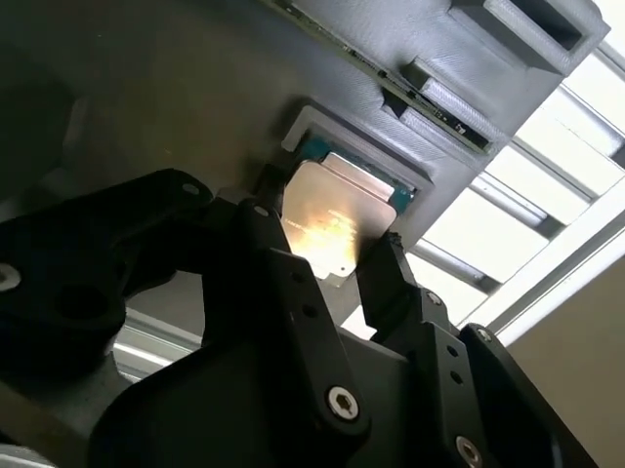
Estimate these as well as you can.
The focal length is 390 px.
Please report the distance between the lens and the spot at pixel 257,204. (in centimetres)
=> Around 11.4 cm
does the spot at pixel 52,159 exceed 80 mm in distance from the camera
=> Yes
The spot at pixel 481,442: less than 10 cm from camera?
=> Yes
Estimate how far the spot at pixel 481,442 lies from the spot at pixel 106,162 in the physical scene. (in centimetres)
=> Around 15.2 cm
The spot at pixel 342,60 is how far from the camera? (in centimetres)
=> Around 13.1 cm
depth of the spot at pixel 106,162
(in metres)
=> Around 0.149 m
